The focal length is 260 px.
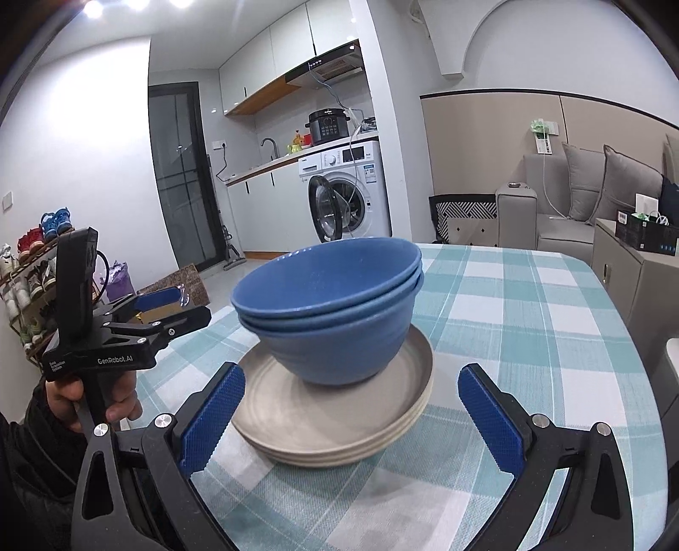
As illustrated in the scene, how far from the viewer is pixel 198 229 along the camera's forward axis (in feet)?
7.394

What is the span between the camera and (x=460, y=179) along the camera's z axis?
1.631 m

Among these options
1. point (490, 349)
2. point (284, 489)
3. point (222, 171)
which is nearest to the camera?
point (284, 489)

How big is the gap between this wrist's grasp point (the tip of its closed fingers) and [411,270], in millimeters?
81

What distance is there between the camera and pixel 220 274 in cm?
240.1

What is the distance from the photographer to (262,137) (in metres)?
2.440

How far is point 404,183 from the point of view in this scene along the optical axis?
1364mm

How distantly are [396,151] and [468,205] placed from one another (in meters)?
0.715

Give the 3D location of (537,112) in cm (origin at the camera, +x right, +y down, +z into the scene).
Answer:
(121.1, -118.7, 104.9)

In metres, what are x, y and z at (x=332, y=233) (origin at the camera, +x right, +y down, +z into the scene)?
(-0.127, -0.393, 1.666)

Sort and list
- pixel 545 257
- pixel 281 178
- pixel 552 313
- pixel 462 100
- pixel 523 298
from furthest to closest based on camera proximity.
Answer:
pixel 281 178 → pixel 462 100 → pixel 545 257 → pixel 523 298 → pixel 552 313

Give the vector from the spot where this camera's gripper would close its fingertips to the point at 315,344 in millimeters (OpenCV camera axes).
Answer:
(-25, -4, 35)

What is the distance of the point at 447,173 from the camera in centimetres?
166.4

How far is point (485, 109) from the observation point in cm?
125.5

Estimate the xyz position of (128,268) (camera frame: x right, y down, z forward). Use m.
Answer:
(-1.500, -0.167, 1.261)

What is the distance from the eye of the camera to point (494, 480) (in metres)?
0.130

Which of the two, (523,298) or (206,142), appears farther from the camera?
(206,142)

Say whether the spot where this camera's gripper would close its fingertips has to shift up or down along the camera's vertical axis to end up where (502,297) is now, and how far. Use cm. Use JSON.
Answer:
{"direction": "up", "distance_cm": 3.1}

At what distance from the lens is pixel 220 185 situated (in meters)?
2.306

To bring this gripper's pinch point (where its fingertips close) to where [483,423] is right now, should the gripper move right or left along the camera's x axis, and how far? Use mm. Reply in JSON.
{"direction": "right", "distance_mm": 48}

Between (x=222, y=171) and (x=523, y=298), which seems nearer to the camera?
(x=523, y=298)

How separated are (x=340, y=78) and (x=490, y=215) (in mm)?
1683

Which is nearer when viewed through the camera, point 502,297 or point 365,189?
point 502,297

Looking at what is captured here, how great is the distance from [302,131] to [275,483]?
8.772 feet

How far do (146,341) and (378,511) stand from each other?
190 millimetres

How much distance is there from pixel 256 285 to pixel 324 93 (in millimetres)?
2409

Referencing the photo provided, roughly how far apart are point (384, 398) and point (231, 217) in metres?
2.796
